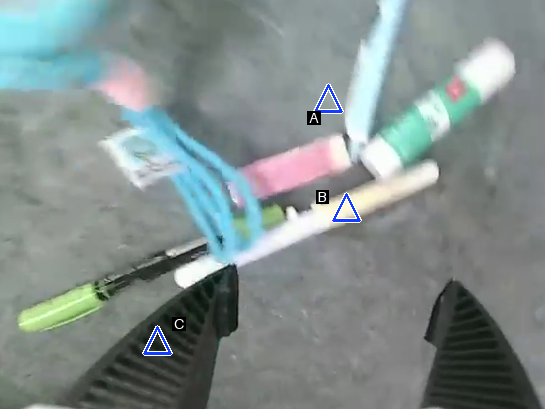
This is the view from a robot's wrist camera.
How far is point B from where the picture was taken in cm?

The range from the camera to point B is 21.9 centimeters.

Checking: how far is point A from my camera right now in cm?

Point A lies at roughly 21.7 centimeters from the camera.

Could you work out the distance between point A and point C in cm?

The distance separating point A and point C is roughly 15.6 centimeters.

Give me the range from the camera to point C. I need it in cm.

Measured from the camera, point C is 9.7 centimeters away.

